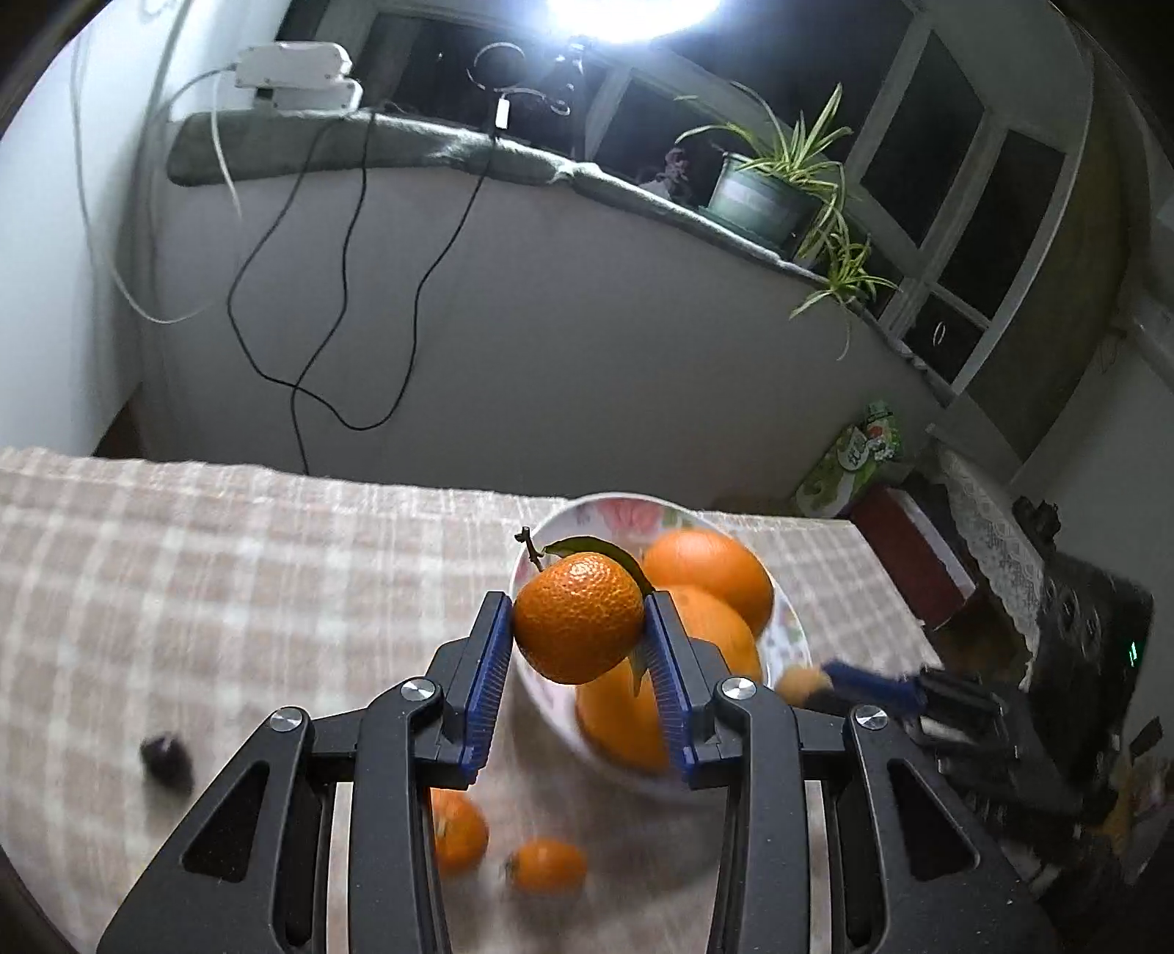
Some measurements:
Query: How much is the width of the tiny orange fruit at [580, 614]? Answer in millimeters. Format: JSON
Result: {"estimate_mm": 34}
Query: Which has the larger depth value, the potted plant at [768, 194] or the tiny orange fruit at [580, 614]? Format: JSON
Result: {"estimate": "potted plant"}
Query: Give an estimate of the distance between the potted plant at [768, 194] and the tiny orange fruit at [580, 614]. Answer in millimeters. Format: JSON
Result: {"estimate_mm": 625}
